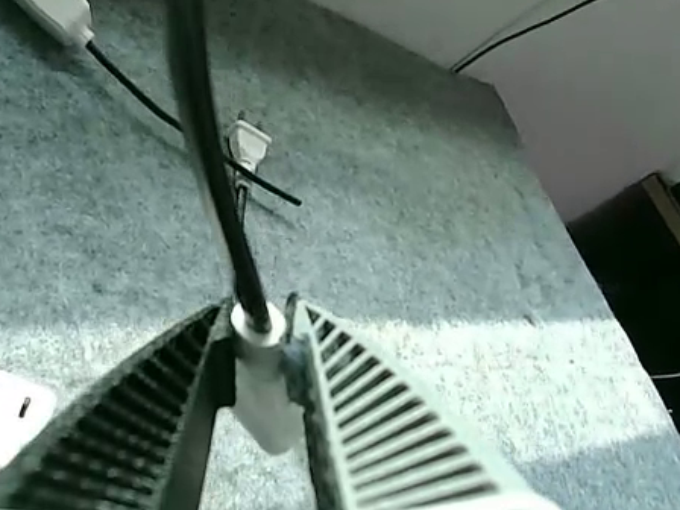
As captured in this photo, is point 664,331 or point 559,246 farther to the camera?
point 664,331

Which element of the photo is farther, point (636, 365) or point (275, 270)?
point (636, 365)

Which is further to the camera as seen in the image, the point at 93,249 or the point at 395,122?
the point at 395,122

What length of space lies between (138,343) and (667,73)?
75.6 cm

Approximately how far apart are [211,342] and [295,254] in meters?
0.238

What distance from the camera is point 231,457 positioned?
0.260 metres

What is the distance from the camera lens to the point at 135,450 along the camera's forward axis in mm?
89

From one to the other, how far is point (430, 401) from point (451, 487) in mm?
15

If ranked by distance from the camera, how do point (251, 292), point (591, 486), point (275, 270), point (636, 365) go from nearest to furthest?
point (251, 292) → point (275, 270) → point (591, 486) → point (636, 365)

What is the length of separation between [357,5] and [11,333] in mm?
421

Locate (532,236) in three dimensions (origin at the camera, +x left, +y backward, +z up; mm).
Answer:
(-159, -584, 16)

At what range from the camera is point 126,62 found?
0.338m

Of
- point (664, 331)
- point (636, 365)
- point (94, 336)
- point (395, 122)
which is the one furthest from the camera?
point (664, 331)

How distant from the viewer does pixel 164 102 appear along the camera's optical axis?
34.3 cm

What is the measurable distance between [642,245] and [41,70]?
1063mm

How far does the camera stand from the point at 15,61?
286mm

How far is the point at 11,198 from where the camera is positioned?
0.819 feet

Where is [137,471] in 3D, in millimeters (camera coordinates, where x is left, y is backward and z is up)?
(25, -86, -27)

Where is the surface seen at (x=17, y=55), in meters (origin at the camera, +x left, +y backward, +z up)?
(0.142, -0.289, 0.088)

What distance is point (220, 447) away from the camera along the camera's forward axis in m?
0.258

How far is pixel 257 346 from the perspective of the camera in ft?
0.379

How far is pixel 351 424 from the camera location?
90mm

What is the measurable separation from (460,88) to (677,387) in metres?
0.727
